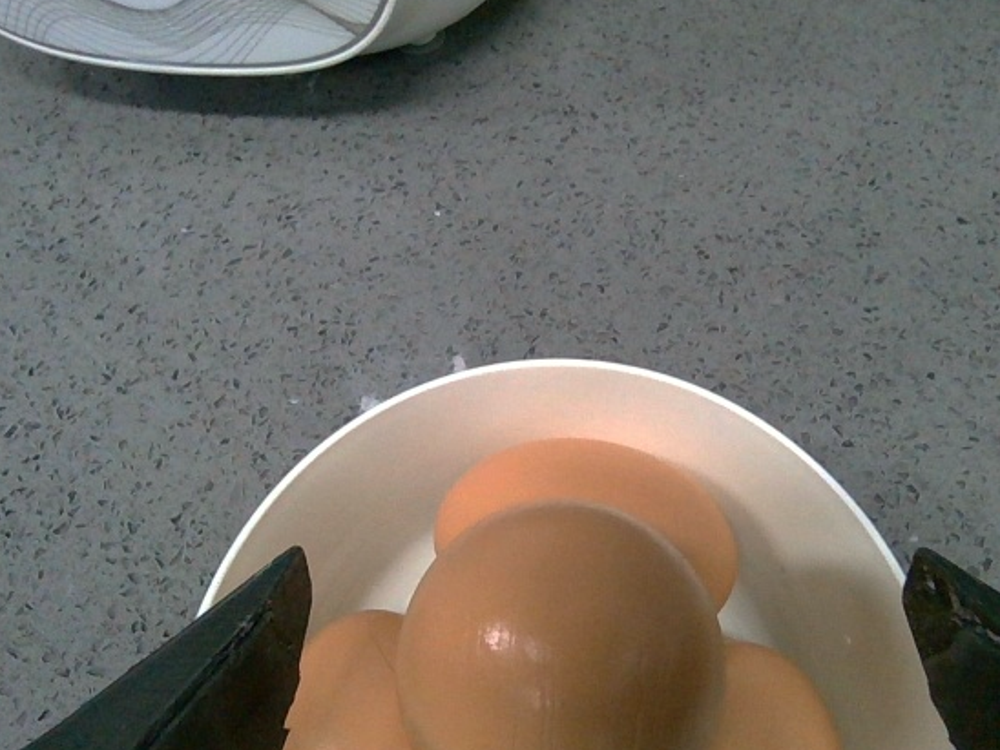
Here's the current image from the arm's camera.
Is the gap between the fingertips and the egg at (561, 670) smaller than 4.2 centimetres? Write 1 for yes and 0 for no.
1
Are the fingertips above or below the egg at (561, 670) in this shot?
above
